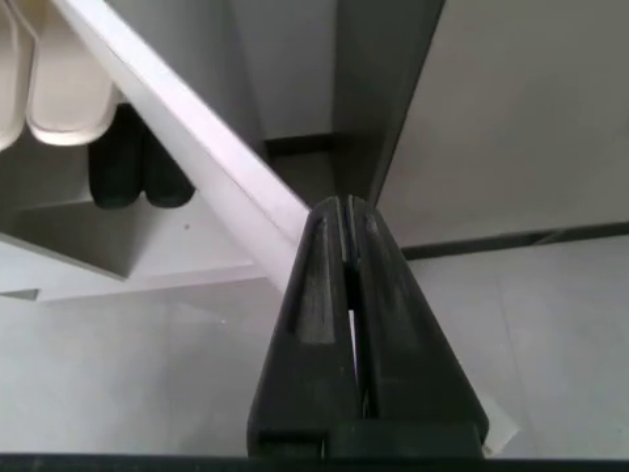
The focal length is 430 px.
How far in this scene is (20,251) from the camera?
557 mm

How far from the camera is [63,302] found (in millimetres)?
929

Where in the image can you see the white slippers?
[1,72]

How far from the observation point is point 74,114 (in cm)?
37.1

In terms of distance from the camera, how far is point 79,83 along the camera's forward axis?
0.376 metres

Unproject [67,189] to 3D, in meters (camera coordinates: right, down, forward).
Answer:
(-0.369, -0.070, 0.631)

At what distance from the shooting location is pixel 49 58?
38.1 cm

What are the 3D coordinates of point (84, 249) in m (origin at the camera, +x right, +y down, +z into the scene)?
(-0.441, 0.026, 0.812)

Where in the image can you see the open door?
(178,118)

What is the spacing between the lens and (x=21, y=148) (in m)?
0.638

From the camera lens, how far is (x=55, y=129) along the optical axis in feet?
1.214

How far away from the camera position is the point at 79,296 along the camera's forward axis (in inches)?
36.46
